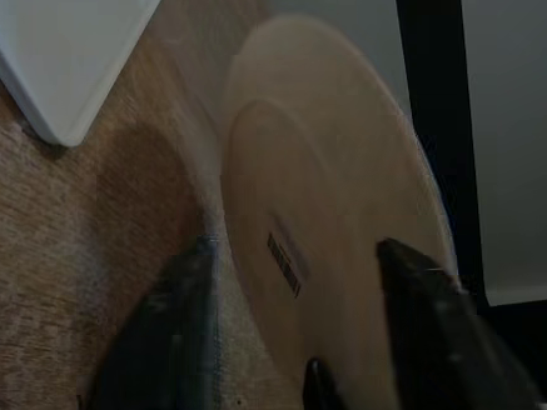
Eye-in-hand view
Input: Find the distance between pixel (73, 279) and the camera. [millimetres] Use a full sentence.
Output: The z-distance from the camera to pixel (73, 279) is 161 mm.
Input: I want the one farther from the camera, pixel (120, 349) or pixel (119, 159). Use a full sentence.
Output: Between pixel (120, 349) and pixel (119, 159), the greater distance from the camera belongs to pixel (119, 159).
Input: Work out how much farther pixel (119, 101) lies from the camera than pixel (319, 343) does. [millimetres] Use a full sentence.
Output: The camera's distance to pixel (119, 101) is greater than its distance to pixel (319, 343) by 47 mm.
Input: How far into the scene is pixel (184, 191), counting from the camera? [millimetres] Use a full sentence.
Output: From the viewpoint of this photo, pixel (184, 191) is 270 mm away.
Input: dist pixel (321, 261) to pixel (73, 279)? [millimetres] Use a full sentence.
Output: Taking depth into account, pixel (321, 261) and pixel (73, 279) are 82 mm apart.
